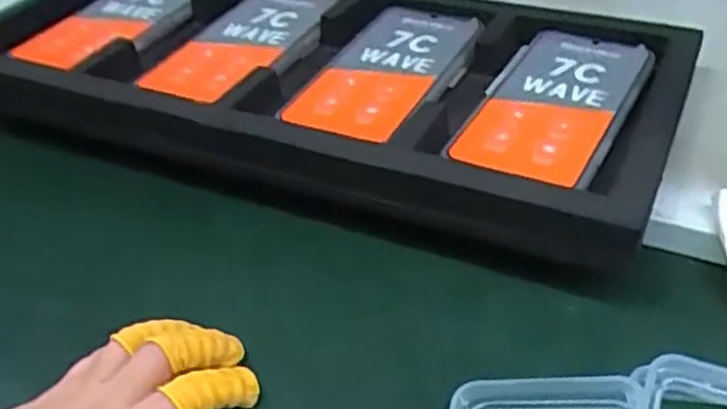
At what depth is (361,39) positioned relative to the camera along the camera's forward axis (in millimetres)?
513

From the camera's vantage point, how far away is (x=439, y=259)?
40.1 centimetres

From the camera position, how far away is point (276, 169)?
0.42m

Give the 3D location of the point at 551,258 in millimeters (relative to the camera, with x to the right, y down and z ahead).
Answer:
(94, 27, 368)

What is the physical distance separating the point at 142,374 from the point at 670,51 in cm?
36.8

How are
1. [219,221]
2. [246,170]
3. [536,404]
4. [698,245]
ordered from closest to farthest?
[536,404] < [698,245] < [246,170] < [219,221]

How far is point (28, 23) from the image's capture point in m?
0.59

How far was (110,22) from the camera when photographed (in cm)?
54.2

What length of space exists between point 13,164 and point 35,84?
76 mm

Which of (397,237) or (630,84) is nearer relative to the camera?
(397,237)

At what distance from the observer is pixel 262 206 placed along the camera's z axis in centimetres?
44.2

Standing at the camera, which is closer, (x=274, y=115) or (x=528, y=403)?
(x=528, y=403)

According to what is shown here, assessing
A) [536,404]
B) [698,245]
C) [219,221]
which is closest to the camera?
[536,404]

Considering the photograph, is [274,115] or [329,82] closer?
[274,115]

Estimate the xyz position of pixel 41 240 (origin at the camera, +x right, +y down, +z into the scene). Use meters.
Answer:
(-0.231, 0.026, 0.534)

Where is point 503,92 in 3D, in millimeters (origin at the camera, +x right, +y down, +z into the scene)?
(86, -68, 451)

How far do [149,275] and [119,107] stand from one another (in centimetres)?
12.4

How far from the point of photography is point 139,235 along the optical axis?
0.51 meters

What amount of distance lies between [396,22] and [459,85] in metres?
0.08

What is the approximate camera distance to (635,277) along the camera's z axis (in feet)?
1.24

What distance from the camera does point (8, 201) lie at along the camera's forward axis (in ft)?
1.74

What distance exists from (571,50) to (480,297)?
7.64 inches

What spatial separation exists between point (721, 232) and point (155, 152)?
0.33 meters
